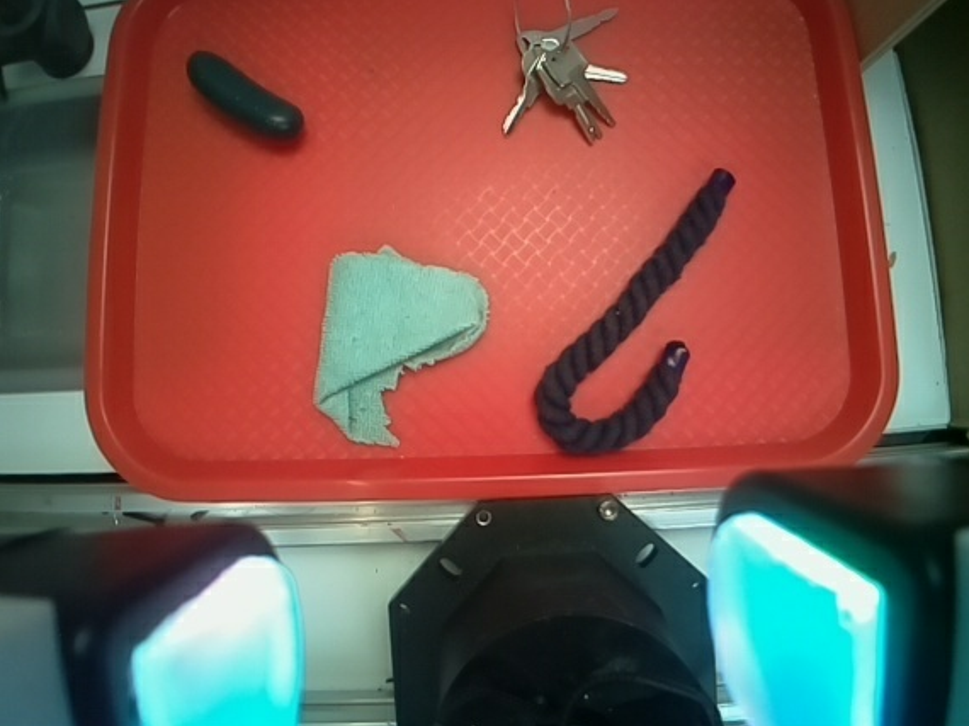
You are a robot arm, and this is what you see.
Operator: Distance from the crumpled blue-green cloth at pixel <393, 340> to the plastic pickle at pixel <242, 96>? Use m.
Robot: 0.145 m.
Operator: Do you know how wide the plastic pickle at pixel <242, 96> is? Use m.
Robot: 0.021 m.
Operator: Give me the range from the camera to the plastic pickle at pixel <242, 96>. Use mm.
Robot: 273 mm.
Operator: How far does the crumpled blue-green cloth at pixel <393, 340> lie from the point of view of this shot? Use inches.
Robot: 10.7 in.
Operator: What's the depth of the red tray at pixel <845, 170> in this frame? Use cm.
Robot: 29.2 cm.
